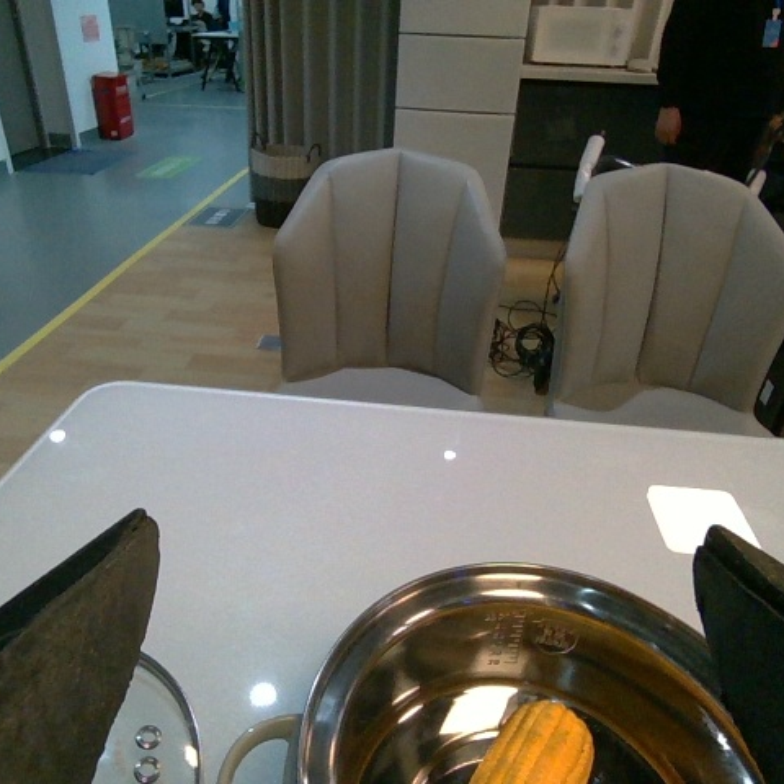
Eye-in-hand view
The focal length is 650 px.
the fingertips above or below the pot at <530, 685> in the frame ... Above
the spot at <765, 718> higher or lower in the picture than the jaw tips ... Lower
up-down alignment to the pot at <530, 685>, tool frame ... 29.0 centimeters down
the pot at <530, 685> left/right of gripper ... Right
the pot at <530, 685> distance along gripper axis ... 18.7 centimeters
